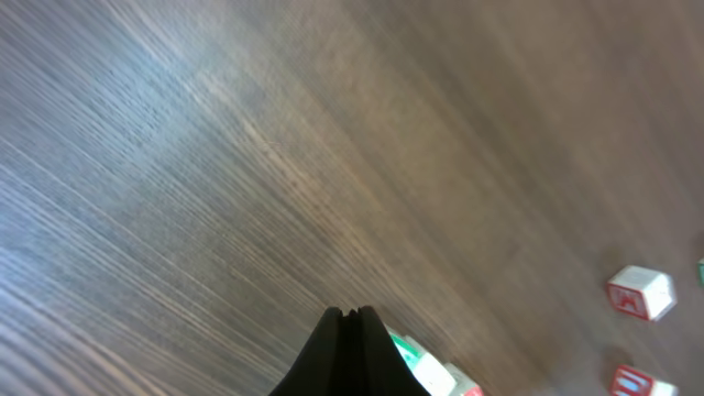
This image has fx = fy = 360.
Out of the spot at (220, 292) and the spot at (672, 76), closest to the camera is the spot at (220, 292).
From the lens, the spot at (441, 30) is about 9 inches away.
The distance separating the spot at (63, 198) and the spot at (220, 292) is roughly 3 inches.
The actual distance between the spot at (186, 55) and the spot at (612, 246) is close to 14 inches.
